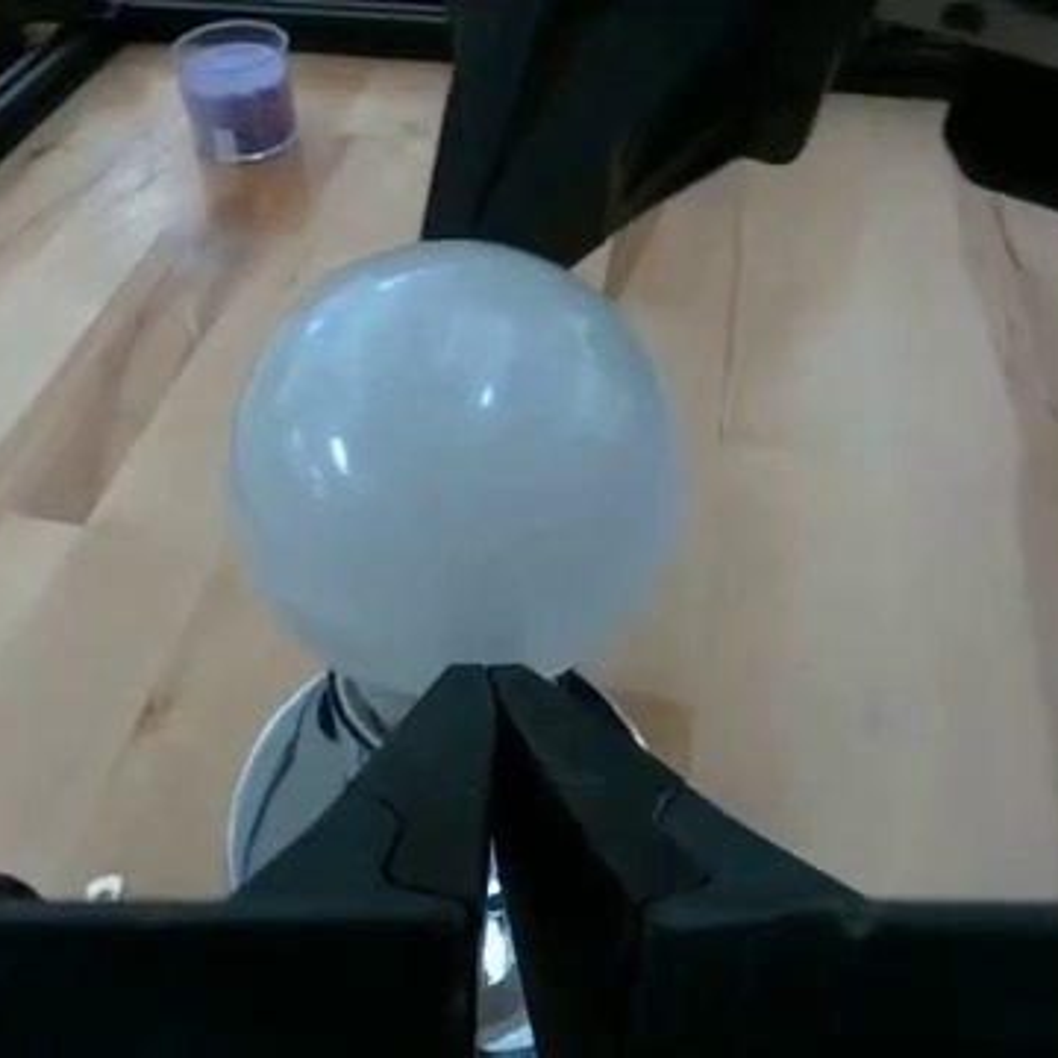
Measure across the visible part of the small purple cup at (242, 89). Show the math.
Physical span ≈ 4.7 cm
Opposite edges: (182, 96), (290, 85)
Span in pixels = √((290 - 182)² + (96 - 85)²) = 109 px
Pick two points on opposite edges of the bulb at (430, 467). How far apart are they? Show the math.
Physical span ≈ 6.1 cm
Opposite edges: (230, 502), (670, 427)
Span in pixels = √((670 - 230)² + (502 - 427)²) = 446 px
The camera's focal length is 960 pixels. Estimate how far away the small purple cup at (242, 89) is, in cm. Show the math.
Depth = focal length · physical span / span in pixels = 960 · 4.7 / 109 = 41.4 cm
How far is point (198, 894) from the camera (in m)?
0.217
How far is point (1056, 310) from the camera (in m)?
0.336
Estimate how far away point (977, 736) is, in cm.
23.2
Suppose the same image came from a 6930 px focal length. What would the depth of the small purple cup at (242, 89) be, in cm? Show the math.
Depth = focal length · physical span / span in pixels = 6930 · 4.7 / 109 = 298.8 cm
